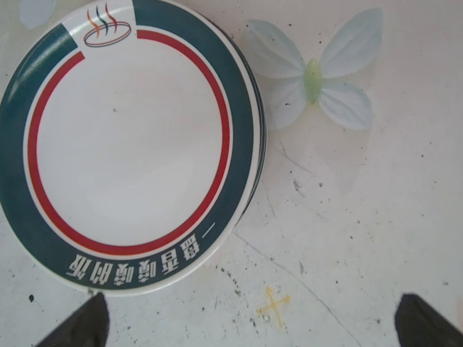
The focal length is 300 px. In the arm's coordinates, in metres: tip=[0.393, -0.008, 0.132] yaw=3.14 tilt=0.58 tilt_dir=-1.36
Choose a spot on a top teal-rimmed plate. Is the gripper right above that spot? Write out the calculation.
Top teal-rimmed plate: pixel (130, 124)
Spot straight below the gripper: (273, 234)
Error right in the image ≈ -0.096 m
Error up in the image ≈ 0.074 m
Image right, in the arm's axes = (cos(yaw), sin(yaw)) = (cos(3.14), sin(3.14)) = (-1.000, 0.002)
Image up, in the arm's axes = (-sin(yaw), cos(yaw)) = (-0.002, -1.000)
Move = error right × image right + error up × image up = -0.096 × (-1.000, 0.002) + 0.074 × (-0.002, -1.000) = (0.096, -0.074) m
Goal = tip + move = (0.393, -0.008) + (0.096, -0.074) = (0.489, -0.082) m
Length of the move = √(0.096² + (-0.074)²) = 0.121 m
Lined up (within 0.02 m)? 0.121 ≥ 0.02, so no
